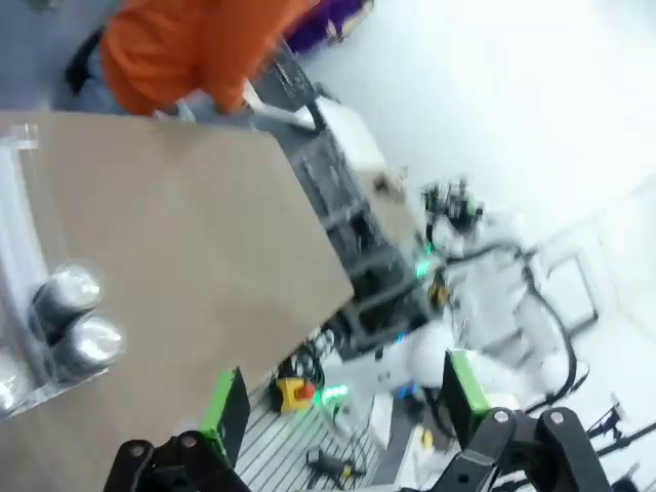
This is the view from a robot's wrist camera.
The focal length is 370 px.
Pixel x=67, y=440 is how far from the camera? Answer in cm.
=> About 32.8 centimetres
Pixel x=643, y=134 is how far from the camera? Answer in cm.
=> About 286.4 centimetres
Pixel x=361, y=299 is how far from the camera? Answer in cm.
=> About 309.9 centimetres
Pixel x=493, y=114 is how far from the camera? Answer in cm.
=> About 372.6 centimetres
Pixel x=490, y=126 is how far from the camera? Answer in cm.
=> About 376.9 centimetres
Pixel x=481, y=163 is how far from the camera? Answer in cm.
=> About 390.5 centimetres
